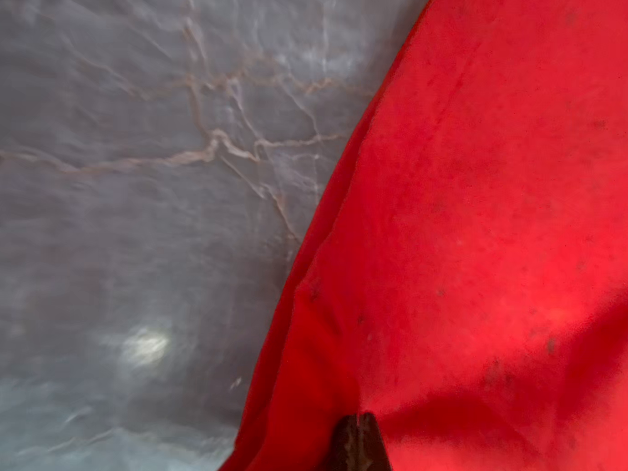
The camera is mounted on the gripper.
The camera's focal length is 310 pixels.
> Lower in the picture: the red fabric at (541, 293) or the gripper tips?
the gripper tips
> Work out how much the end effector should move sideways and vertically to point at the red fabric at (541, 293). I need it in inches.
right by 2.6 inches and up by 1.1 inches
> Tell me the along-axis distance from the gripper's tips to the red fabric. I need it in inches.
around 1.1 inches
